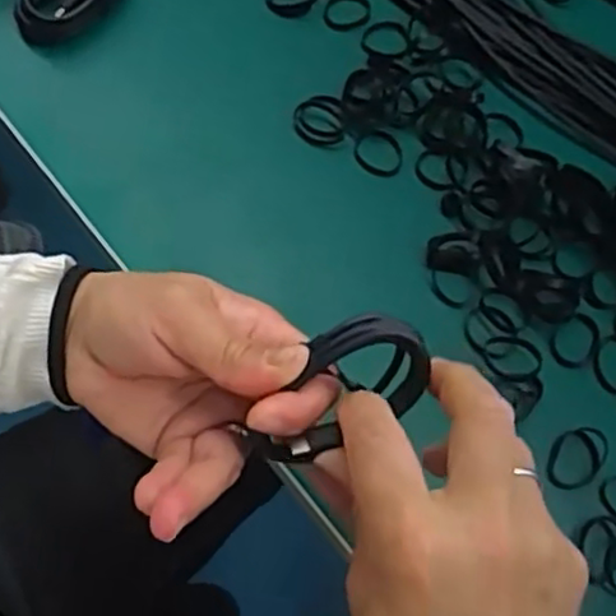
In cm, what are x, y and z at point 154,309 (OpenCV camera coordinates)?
(-5.7, 0.1, 29.9)

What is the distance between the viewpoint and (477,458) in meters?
0.253

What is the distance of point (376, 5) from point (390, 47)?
3.1cm

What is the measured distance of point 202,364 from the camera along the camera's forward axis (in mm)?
295

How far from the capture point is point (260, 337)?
0.308m

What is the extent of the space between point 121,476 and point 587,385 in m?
0.287

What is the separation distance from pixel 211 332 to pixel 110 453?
259mm

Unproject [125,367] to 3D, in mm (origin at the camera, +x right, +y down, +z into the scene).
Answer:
(-73, 24, 317)

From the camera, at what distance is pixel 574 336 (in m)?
0.408

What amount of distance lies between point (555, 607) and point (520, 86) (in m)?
0.309

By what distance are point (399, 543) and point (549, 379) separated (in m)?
0.182

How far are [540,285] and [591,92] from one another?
4.89 inches

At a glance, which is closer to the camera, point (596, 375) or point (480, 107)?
point (596, 375)

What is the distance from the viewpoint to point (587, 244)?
0.429 m

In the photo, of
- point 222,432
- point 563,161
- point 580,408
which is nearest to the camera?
point 222,432

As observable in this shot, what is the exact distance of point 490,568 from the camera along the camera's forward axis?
0.242 meters

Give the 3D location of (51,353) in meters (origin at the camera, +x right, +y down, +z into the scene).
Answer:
(-0.106, 0.019, 0.328)

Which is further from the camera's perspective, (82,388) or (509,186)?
(509,186)

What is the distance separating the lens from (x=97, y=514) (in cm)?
49.3

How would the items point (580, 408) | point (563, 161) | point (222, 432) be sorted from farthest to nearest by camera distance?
1. point (563, 161)
2. point (580, 408)
3. point (222, 432)

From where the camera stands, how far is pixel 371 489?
25.3 centimetres

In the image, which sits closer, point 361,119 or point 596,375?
point 596,375

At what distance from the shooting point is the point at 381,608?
246 mm
